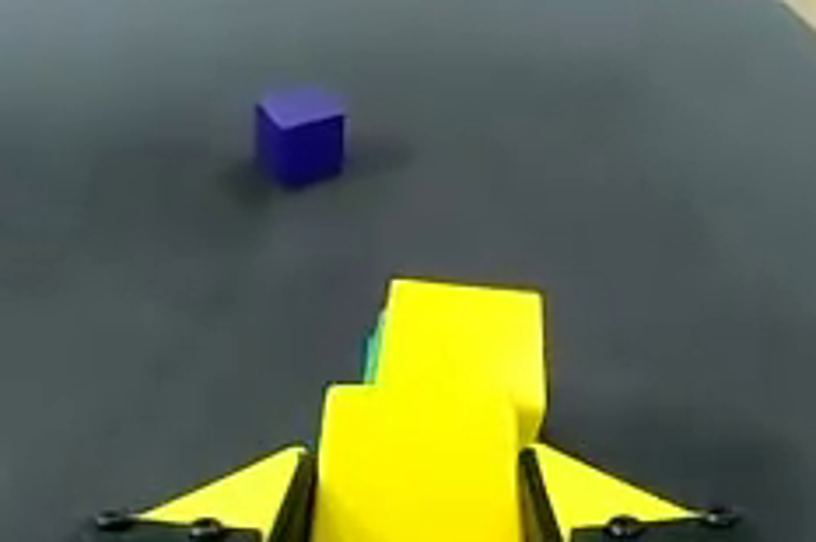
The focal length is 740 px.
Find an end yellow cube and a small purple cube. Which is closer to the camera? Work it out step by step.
End yellow cube: at (446, 333), depth ≈ 13.6 cm
Small purple cube: at (299, 124), depth ≈ 30.6 cm
Compare the depths: 13.6 < 30.6
Answer: end yellow cube
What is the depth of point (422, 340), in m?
0.135
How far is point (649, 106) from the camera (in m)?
0.412
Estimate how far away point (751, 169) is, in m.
0.366
